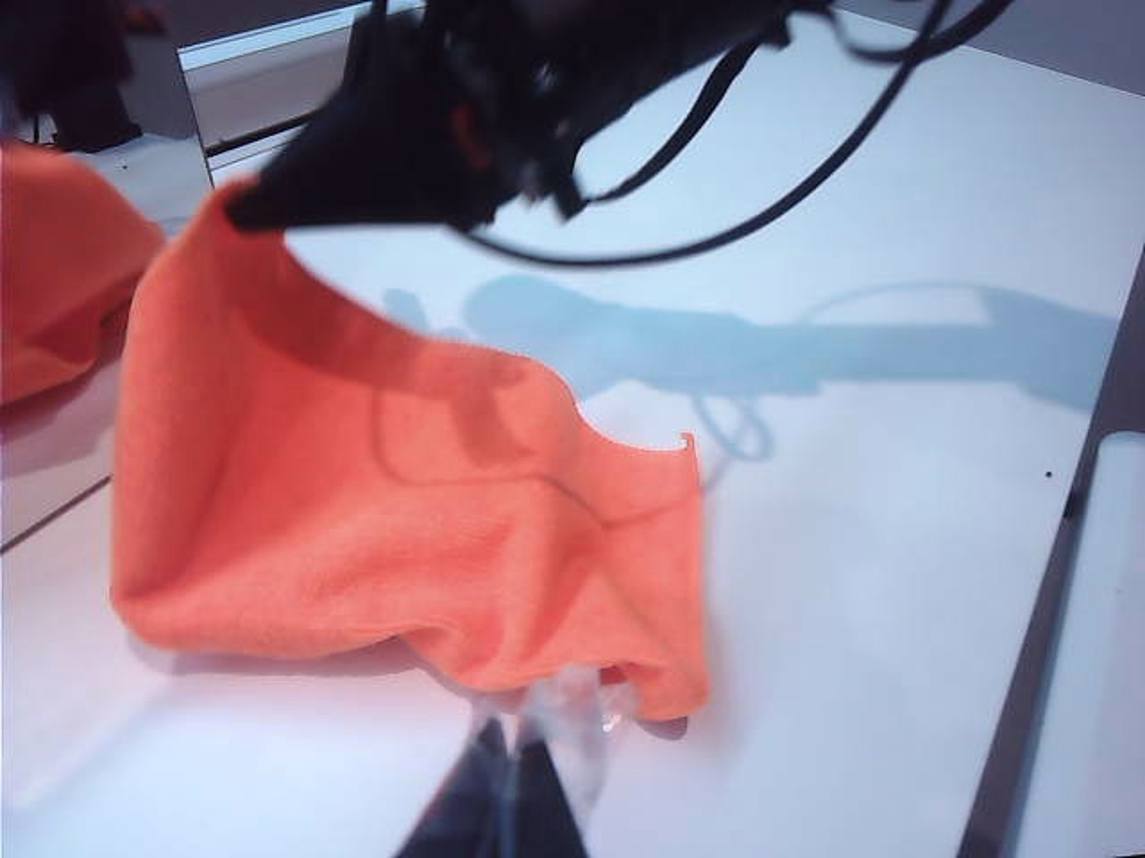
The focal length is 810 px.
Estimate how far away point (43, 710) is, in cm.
27.3
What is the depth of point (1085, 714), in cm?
32.1
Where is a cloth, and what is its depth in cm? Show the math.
Pixel: (344, 481)
Edge pixels: (121, 404), (698, 488)
Size in pixels = √((698 − 121)² + (488 − 404)²) = 583 px
Actual size ≈ 23.2 cm
Depth = focal length × actual size / size in pixels = 810 × 23.2 / 583 = 32.2 cm
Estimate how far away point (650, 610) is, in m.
0.314
